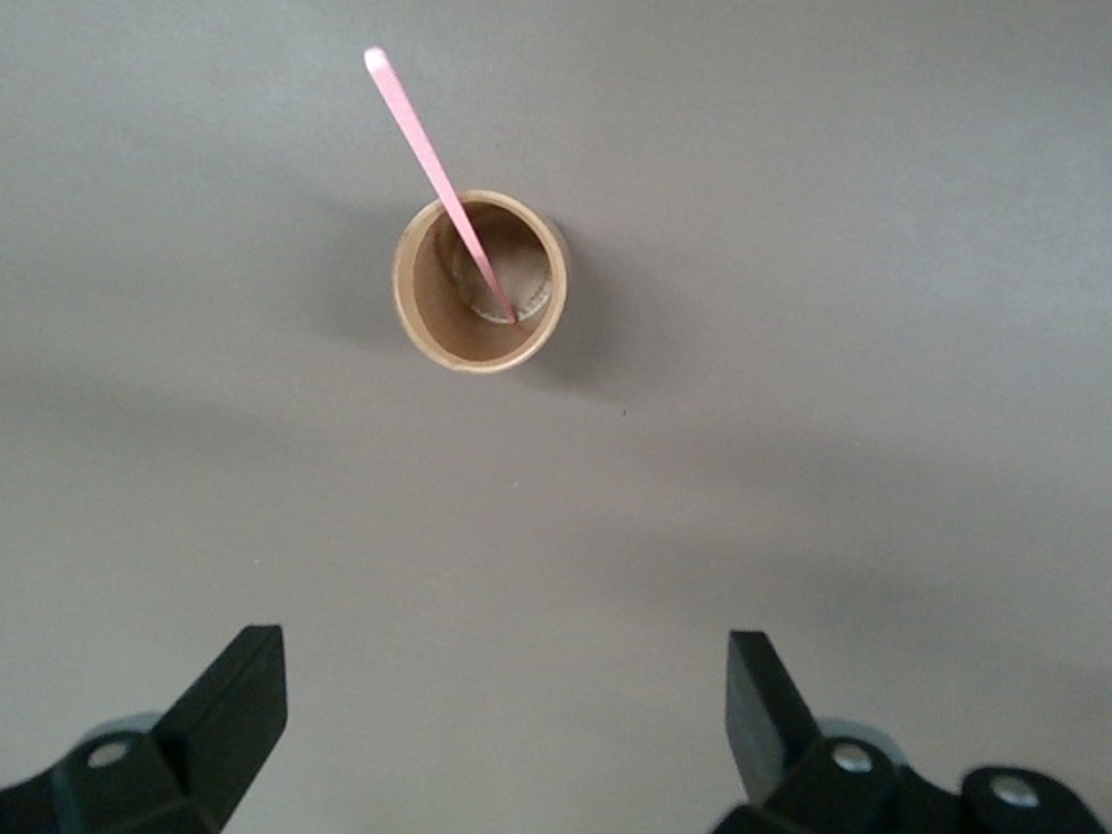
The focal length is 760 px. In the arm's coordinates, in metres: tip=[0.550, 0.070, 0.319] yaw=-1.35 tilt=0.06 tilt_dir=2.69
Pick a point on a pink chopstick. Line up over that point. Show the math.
Pink chopstick: pixel (413, 129)
Going straight down, the gripper lands at: (559, 385)
Gap right in the image: about -0.048 m
Gap up in the image: about 0.132 m
Image right, in the arm's axes = (cos(yaw), sin(yaw)) = (cos(-1.35), sin(-1.35)) = (0.219, -0.976)
Image up, in the arm's axes = (-sin(yaw), cos(yaw)) = (0.976, 0.219)
Move = gap right * image right + gap up * image up = -0.048 * (0.219, -0.976) + 0.132 * (0.976, 0.219) = (0.118, 0.076) m
Target = tip + move = (0.550, 0.070) + (0.118, 0.076) = (0.668, 0.146) m
Distance to move = sqrt(0.118^2 + 0.076^2) = 0.140 m
Lined up before moving (within 0.02 m)? 0.140 >= 0.02, so no
